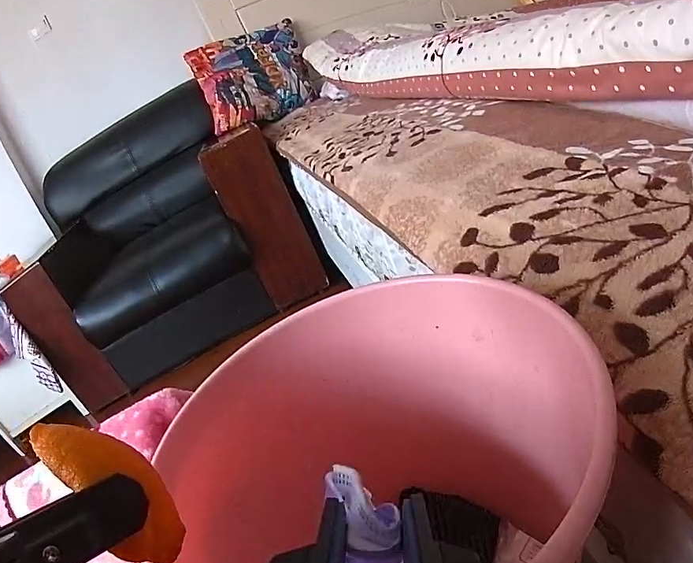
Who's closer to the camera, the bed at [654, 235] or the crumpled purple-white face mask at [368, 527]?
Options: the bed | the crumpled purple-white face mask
the crumpled purple-white face mask
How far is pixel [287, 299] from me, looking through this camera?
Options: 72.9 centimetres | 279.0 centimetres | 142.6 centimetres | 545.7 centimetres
142.6 centimetres
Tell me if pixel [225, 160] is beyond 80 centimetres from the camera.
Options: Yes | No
Yes
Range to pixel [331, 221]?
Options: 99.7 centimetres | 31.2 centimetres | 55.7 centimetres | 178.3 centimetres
99.7 centimetres
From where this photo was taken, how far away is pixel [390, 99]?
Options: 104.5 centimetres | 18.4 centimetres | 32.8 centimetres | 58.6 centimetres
104.5 centimetres
